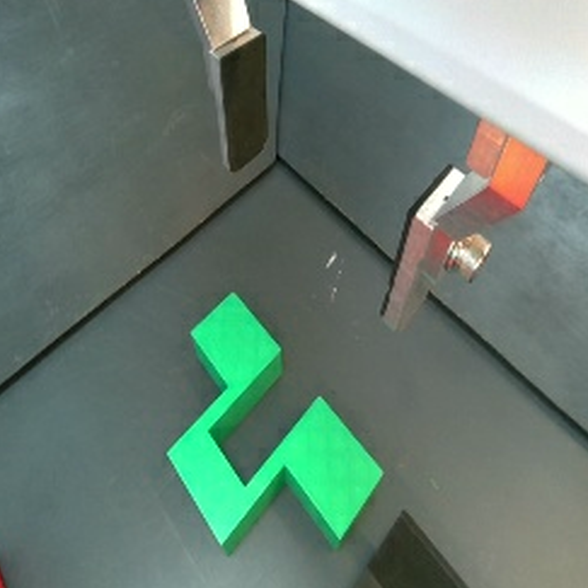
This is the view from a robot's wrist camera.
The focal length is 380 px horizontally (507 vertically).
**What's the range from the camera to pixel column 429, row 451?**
291 mm

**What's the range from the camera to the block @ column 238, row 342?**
299 mm

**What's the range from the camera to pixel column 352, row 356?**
328 mm

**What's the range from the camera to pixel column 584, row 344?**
291 mm

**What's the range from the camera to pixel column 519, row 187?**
92 mm

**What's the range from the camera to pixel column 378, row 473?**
254 mm

